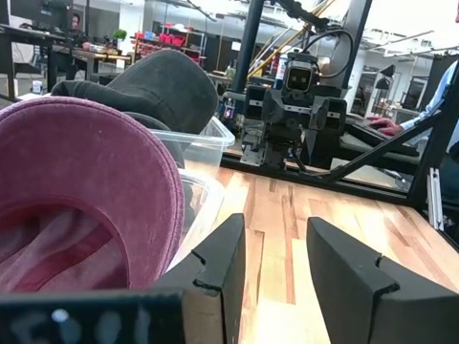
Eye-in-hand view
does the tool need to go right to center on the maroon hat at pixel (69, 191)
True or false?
False
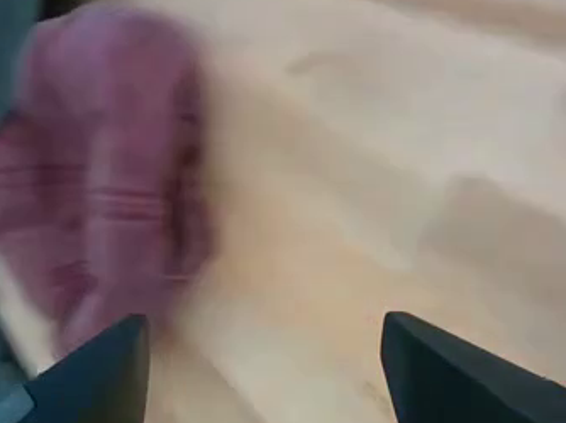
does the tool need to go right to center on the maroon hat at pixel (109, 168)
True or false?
False
